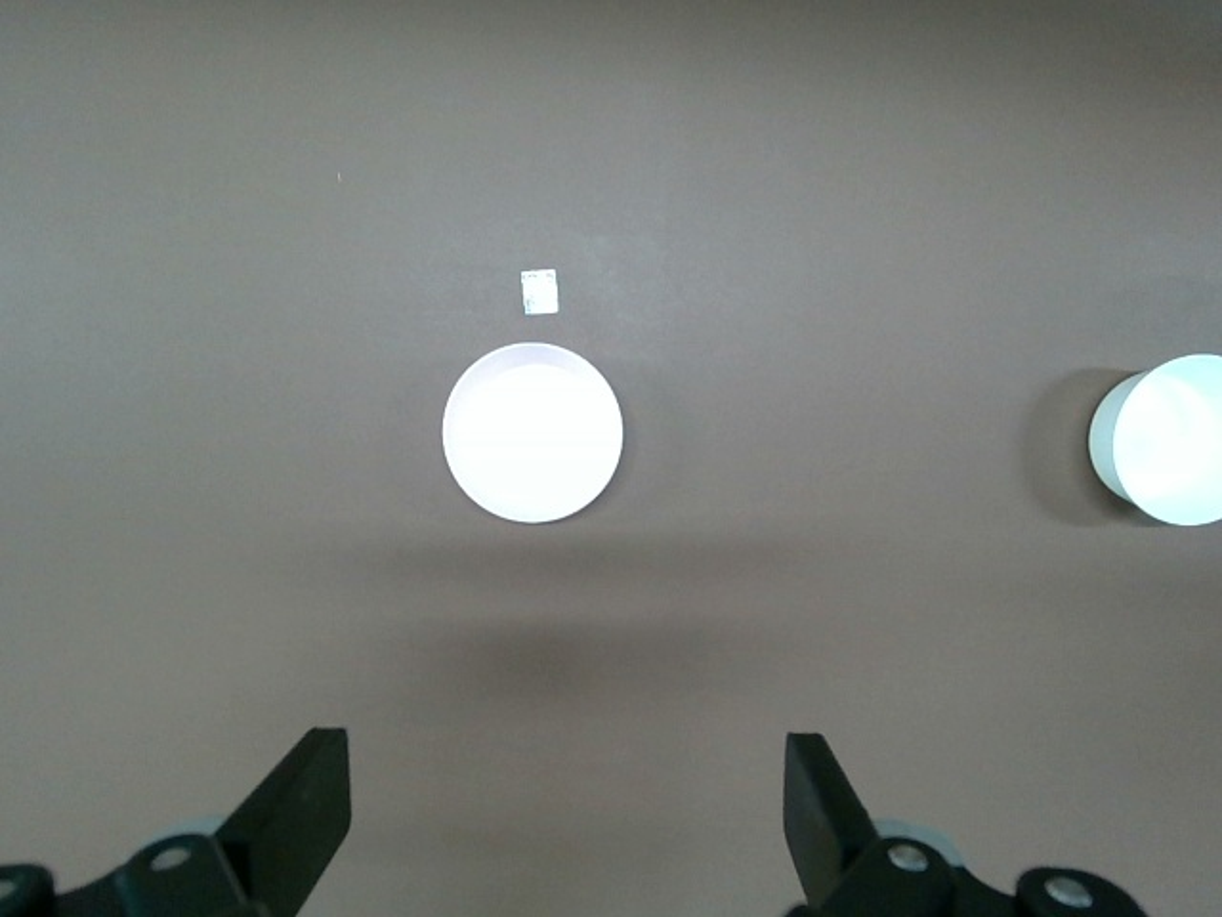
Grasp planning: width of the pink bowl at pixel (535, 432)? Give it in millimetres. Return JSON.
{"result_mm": 124}

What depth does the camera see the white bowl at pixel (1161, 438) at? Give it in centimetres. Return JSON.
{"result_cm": 52.1}

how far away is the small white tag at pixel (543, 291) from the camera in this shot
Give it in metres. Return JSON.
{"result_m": 0.526}

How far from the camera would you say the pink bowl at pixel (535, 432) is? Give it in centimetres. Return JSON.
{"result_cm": 53.1}

